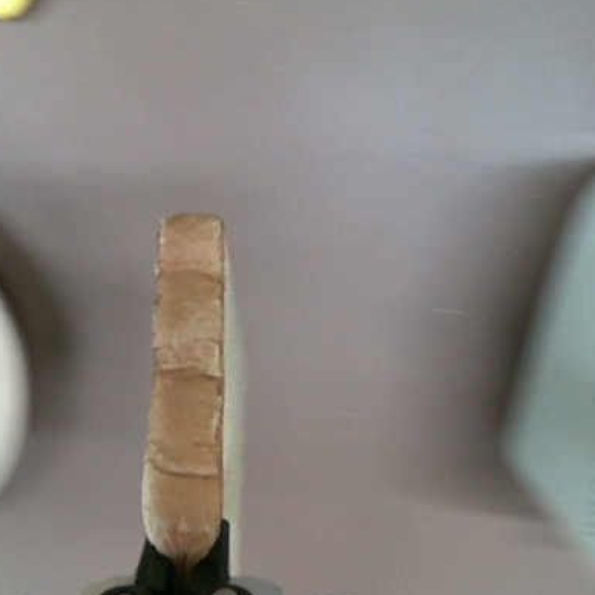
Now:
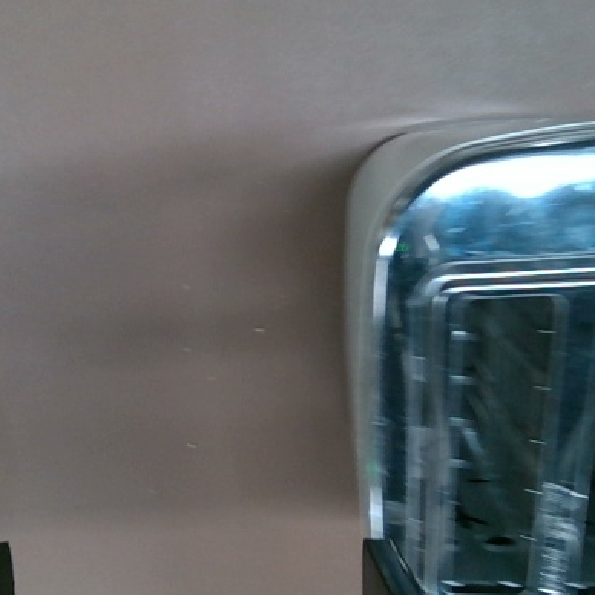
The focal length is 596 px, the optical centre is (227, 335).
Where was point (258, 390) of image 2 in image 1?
[428, 368]
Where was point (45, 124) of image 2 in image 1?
[305, 65]
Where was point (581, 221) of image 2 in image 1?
out of view
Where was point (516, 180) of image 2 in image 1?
out of view
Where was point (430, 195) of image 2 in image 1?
out of view
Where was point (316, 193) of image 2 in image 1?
[544, 192]
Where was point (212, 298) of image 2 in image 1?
[414, 270]
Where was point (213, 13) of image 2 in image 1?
[505, 1]
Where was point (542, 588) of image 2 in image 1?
out of view
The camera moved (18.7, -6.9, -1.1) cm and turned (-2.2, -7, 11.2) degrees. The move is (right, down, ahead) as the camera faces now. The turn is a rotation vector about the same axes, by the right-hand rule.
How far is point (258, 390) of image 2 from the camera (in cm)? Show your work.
Match in image 1: (428, 368)
Lens distortion: small
Corrected for the turn = (428, 368) rotated by (2.2, 7, -11.2) degrees = (513, 297)
Shift in x = 513 - 258 = 255 px
Pixels from centre = 513 - 227 = 286 px
Depth = (focal length * move right - pixels from centre * move ahead) / shift = (596 * 18.7 - 286 * (-1.1)) / 255 = (11145.2 - (-314.6)) / 255 = 11459.8 / 255 = 44.9 cm
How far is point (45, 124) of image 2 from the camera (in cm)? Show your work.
Match in image 1: (305, 65)
Lens distortion: small
Corrected for the turn = (305, 65) rotated by (2.2, 7, -11.2) degrees = (323, 14)
Shift in x = 323 - 45 = 278 px
Pixels from centre = 323 - 227 = 96 px
Depth = (focal length * move right - pixels from centre * move ahead) / shift = (596 * 18.7 - 96 * (-1.1)) / 278 = (11145.2 - (-105.6)) / 278 = 11250.8 / 278 = 40.5 cm
